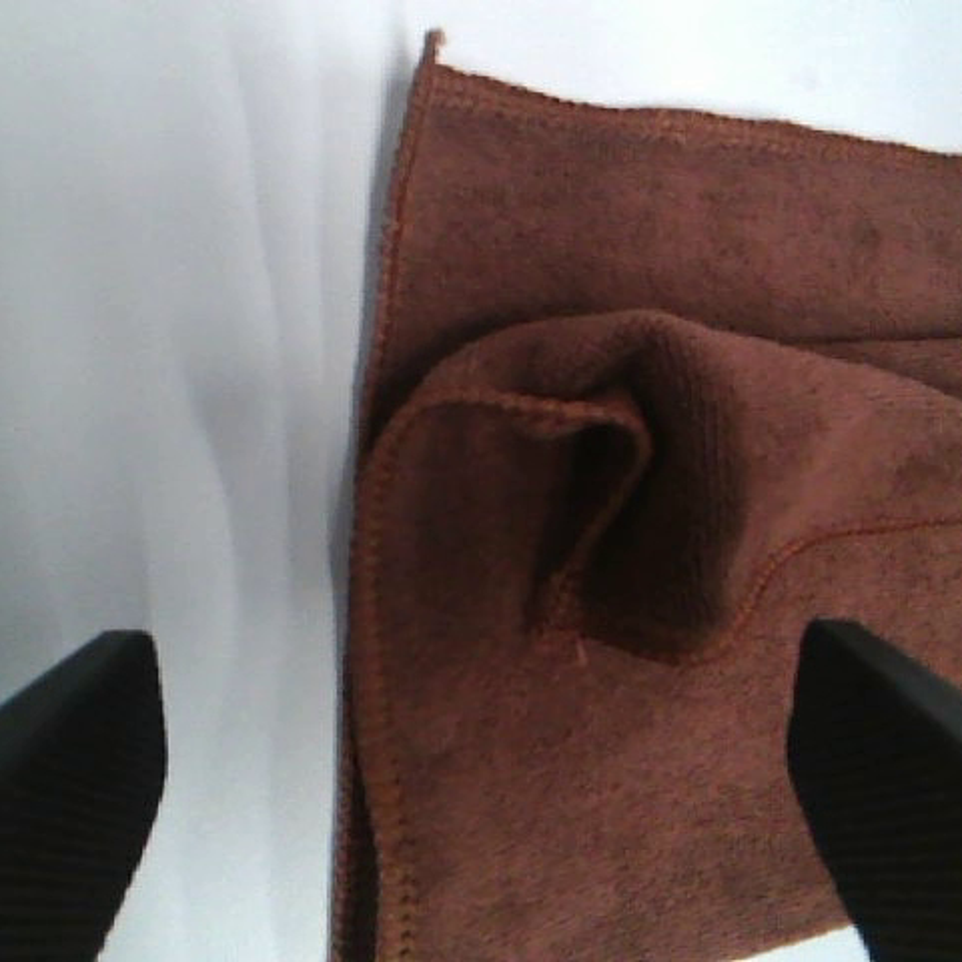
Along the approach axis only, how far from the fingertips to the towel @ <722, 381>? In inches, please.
Estimated 1.6in.
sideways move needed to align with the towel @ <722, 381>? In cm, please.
Roughly 3.8cm right.
